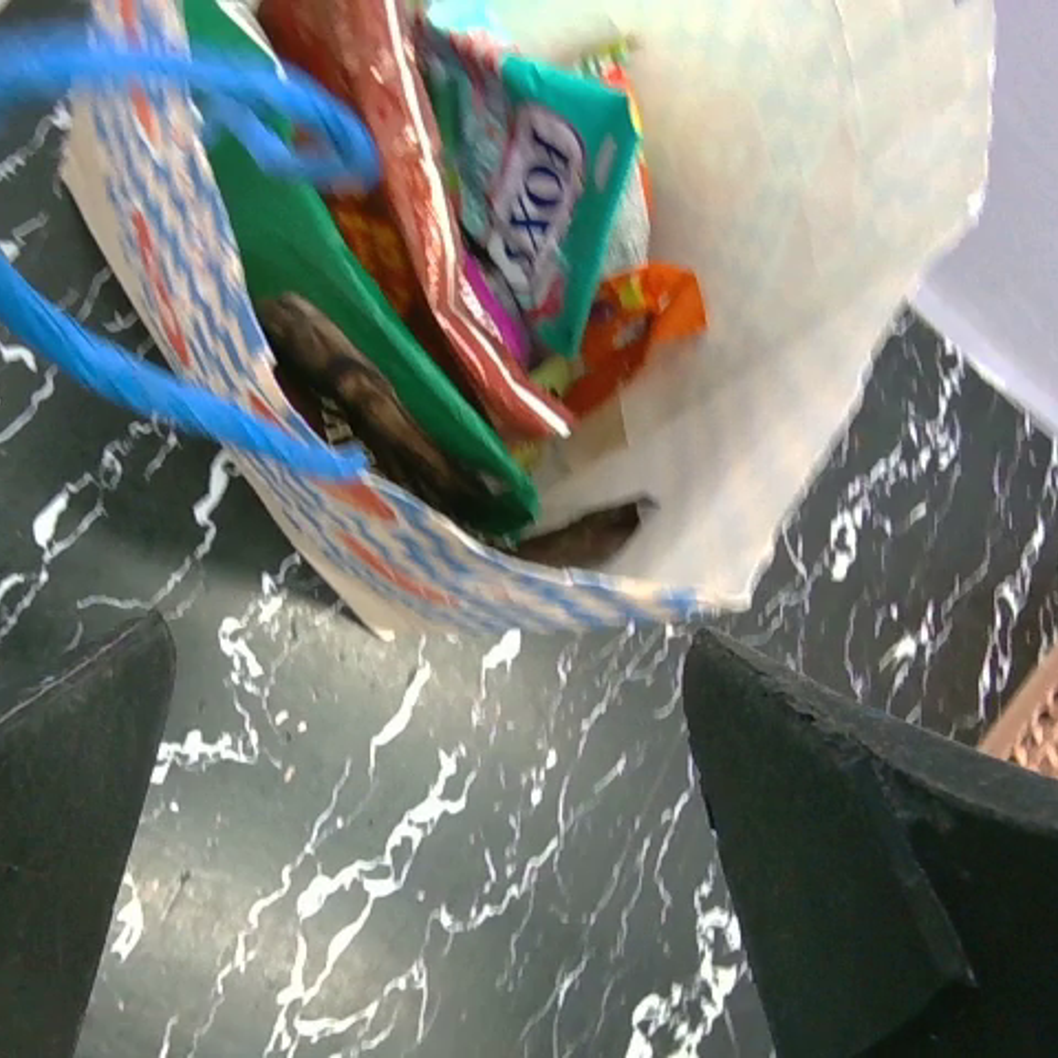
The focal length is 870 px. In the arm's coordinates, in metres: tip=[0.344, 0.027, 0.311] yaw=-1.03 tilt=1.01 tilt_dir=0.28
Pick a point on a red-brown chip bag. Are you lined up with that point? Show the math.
Red-brown chip bag: at (391, 150)
Spot straight below the gripper: (209, 621)
Error right in the picture ≈ 0.023 m
Error up in the picture ≈ 0.140 m
Picture right, in the arm's axes = (cos(yaw), sin(yaw)) = (cos(-1.03), sin(-1.03)) = (0.515, -0.857)
Picture up, in the arm's axes = (-sin(yaw), cos(yaw)) = (0.857, 0.515)
Move = error right × picture right + error up × picture up = 0.023 × (0.515, -0.857) + 0.140 × (0.857, 0.515) = (0.132, 0.052) m
New position = tip + move = (0.344, 0.027) + (0.132, 0.052) = (0.476, 0.079) m
Length of the move = √(0.132² + 0.052²) = 0.142 m
Lined up (within 0.02 m)? 0.142 ≥ 0.02, so no
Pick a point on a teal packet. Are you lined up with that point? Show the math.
Teal packet: at (543, 177)
Spot straight below the gripper: (209, 621)
Error right in the picture ≈ 0.106 m
Error up in the picture ≈ 0.176 m
Picture right, in the arm's axes = (cos(yaw), sin(yaw)) = (cos(-1.03), sin(-1.03)) = (0.515, -0.857)
Picture up, in the arm's axes = (-sin(yaw), cos(yaw)) = (0.857, 0.515)
Move = error right × picture right + error up × picture up = 0.106 × (0.515, -0.857) + 0.176 × (0.857, 0.515) = (0.205, 0.000) m
New position = tip + move = (0.344, 0.027) + (0.205, 0.000) = (0.549, 0.027) m
Length of the move = √(0.205² + 0.000²) = 0.205 m
Lined up (within 0.02 m)? 0.205 ≥ 0.02, so no
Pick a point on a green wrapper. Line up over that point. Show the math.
Green wrapper: at (322, 276)
Spot straight below the gripper: (209, 621)
Error right in the picture ≈ 0.011 m
Error up in the picture ≈ 0.111 m
Picture right, in the arm's axes = (cos(yaw), sin(yaw)) = (cos(-1.03), sin(-1.03)) = (0.515, -0.857)
Picture up, in the arm's axes = (-sin(yaw), cos(yaw)) = (0.857, 0.515)
Move = error right × picture right + error up × picture up = 0.011 × (0.515, -0.857) + 0.111 × (0.857, 0.515) = (0.101, 0.048) m
New position = tip + move = (0.344, 0.027) + (0.101, 0.048) = (0.445, 0.075) m
Length of the move = √(0.101² + 0.048²) = 0.112 m
Lined up to begin with (within 0.02 m)? 0.112 ≥ 0.02, so no
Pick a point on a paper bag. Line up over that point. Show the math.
Paper bag: at (803, 265)
Spot straight below the gripper: (209, 621)
Error right in the picture ≈ 0.199 m
Error up in the picture ≈ 0.138 m
Picture right, in the arm's axes = (cos(yaw), sin(yaw)) = (cos(-1.03), sin(-1.03)) = (0.515, -0.857)
Picture up, in the arm's axes = (-sin(yaw), cos(yaw)) = (0.857, 0.515)
Move = error right × picture right + error up × picture up = 0.199 × (0.515, -0.857) + 0.138 × (0.857, 0.515) = (0.221, -0.099) m
New position = tip + move = (0.344, 0.027) + (0.221, -0.099) = (0.565, -0.072) m
Length of the move = √(0.221² + (-0.099)²) = 0.242 m
Lined up to begin with (within 0.02 m)? 0.242 ≥ 0.02, so no
